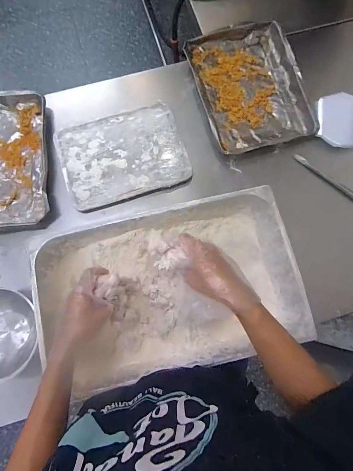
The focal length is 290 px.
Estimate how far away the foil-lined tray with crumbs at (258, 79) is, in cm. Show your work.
Edge pixels: (229, 26), (270, 146)
Physical size ≈ 35.5 cm
Apparent size = √((270 - 229)² + (146 - 26)²) = 127 px
Distance from the camera = focal length × physical size / apparent size = 290 × 35.5 / 127 = 81.1 cm
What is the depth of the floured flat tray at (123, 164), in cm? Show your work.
Edge pixels: (62, 173), (180, 138)
Physical size ≈ 32.4 cm
Apparent size = √((180 - 62)² + (173 - 138)²) = 123 px
Distance from the camera = focal length × physical size / apparent size = 290 × 32.4 / 123 = 76.4 cm
